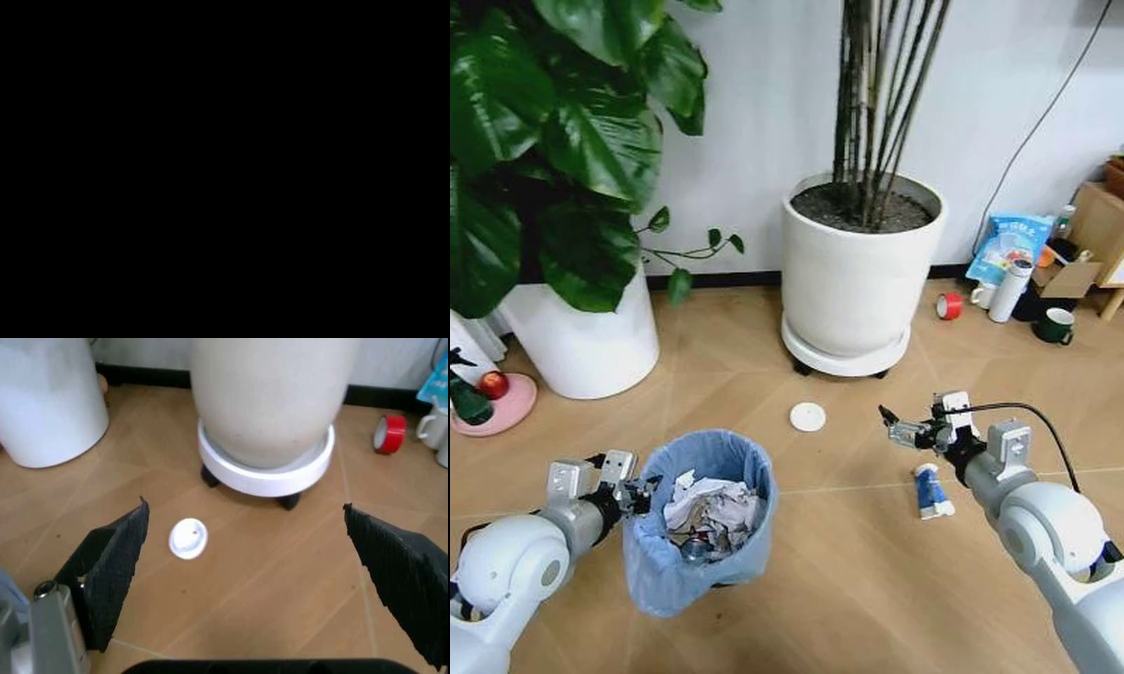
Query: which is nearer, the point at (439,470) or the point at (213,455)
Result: The point at (213,455)
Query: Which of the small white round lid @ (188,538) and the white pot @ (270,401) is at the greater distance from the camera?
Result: The small white round lid
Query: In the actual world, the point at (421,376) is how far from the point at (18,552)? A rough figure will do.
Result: ~137 cm
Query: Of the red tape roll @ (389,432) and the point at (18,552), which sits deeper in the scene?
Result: The red tape roll @ (389,432)
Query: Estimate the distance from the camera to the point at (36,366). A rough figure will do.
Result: ~60 cm
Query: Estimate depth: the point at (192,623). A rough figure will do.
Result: ~47 cm
